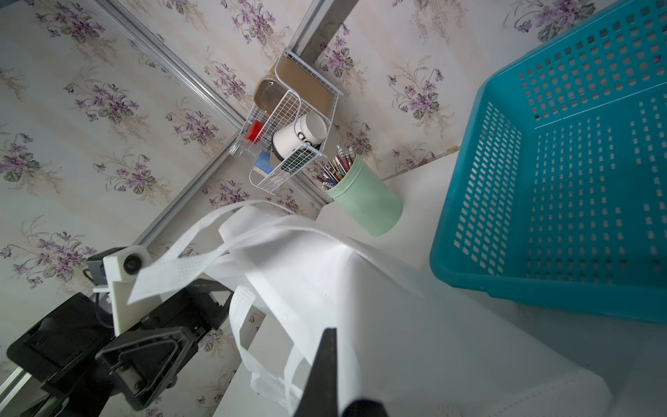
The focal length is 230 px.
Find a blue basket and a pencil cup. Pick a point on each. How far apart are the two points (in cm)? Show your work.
Blue basket: at (552, 233), depth ≈ 27.4 cm
Pencil cup: at (362, 194), depth ≈ 47.8 cm
Difference across the image ≈ 20.6 cm
Depth difference = 47.8 − 27.4 = 20.4 cm
Distance = √(difference across the image² + depth difference²) = √(20.6² + 20.4²) = 29.0 cm
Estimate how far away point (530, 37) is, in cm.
37.1
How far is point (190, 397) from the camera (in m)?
0.625
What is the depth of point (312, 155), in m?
0.510
